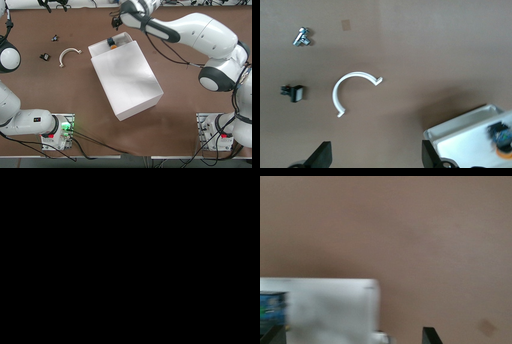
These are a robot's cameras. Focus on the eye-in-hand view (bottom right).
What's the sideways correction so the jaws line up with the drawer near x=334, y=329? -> Left 2.9 centimetres.
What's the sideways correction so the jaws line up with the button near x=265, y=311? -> Left 8.8 centimetres.
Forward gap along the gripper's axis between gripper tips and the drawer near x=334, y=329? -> 8.4 centimetres.
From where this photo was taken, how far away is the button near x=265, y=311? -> 21.8 centimetres.
